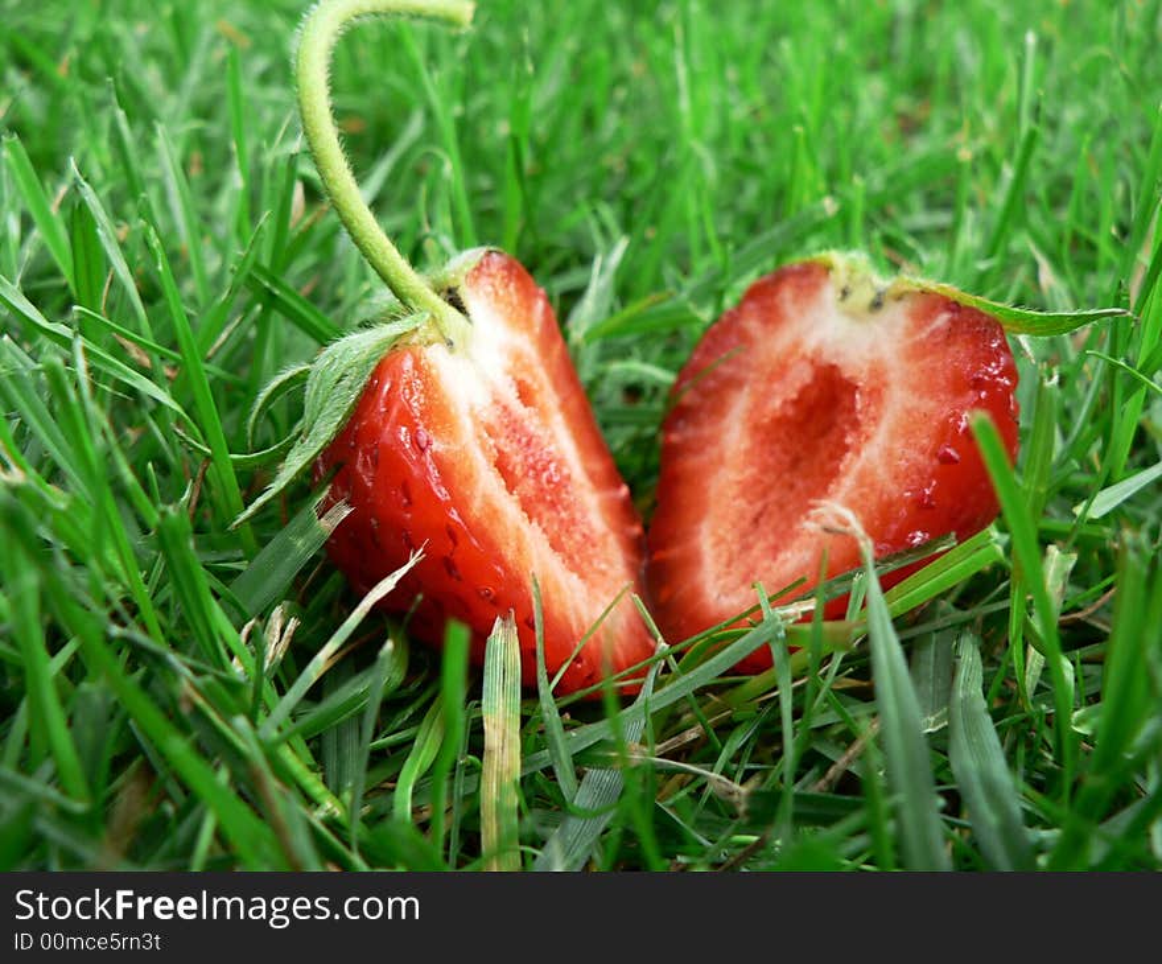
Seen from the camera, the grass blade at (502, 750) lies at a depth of 125 millimeters.
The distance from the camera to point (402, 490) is 128 millimeters.
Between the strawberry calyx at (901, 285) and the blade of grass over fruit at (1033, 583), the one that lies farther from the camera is the strawberry calyx.
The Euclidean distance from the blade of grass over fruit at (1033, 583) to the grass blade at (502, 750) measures 39 millimeters.
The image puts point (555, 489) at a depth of 140 millimeters.
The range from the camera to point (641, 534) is 148 millimeters.
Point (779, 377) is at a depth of 148 millimeters.
